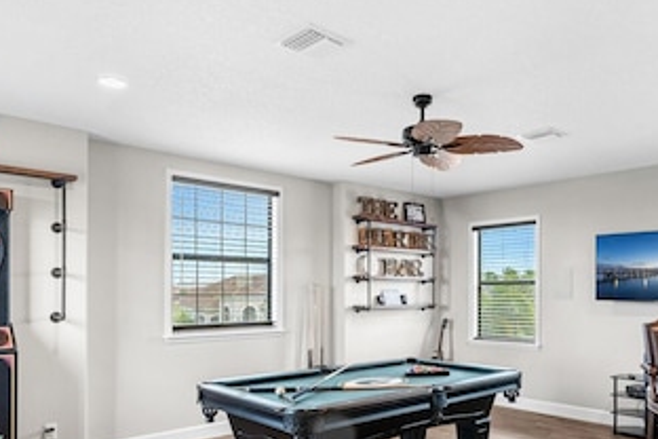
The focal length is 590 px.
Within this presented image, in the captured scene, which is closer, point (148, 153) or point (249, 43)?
point (249, 43)

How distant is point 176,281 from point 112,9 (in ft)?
10.1

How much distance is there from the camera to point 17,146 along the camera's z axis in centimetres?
446

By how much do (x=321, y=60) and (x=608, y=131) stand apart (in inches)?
101

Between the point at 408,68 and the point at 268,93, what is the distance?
3.11ft

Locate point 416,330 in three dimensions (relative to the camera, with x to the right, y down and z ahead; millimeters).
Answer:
(1111, 1423, 7259)

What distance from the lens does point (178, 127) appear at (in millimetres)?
4696

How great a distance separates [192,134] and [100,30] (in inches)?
70.5

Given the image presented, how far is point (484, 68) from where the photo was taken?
3.46 meters

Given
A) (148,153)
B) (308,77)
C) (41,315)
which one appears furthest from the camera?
(148,153)

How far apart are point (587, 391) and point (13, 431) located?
537cm

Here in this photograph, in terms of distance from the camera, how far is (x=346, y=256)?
6561mm

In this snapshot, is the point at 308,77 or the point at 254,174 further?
the point at 254,174

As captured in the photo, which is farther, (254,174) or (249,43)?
(254,174)

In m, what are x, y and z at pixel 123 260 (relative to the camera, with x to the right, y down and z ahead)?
(-1.76, 0.38, 5.11)

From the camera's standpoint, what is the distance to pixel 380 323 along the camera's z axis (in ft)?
22.5

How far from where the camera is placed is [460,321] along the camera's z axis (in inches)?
288

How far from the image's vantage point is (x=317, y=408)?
2932mm

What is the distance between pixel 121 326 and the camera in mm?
5029

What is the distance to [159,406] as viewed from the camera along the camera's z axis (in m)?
5.15

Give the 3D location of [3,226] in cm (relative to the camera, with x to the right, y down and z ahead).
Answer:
(-226, 8, 420)

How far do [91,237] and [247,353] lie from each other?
73.1 inches

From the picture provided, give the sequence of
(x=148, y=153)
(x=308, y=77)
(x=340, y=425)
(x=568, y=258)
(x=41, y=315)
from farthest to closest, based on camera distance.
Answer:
(x=568, y=258) → (x=148, y=153) → (x=41, y=315) → (x=308, y=77) → (x=340, y=425)
